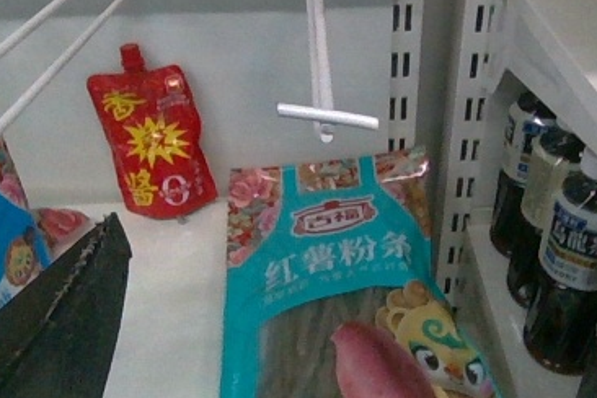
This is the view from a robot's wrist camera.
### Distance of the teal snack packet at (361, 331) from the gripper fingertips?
Approx. 38.7 centimeters.

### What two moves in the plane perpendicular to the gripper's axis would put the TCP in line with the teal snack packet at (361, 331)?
Right: 1.2 centimeters, then down: 30.4 centimeters.

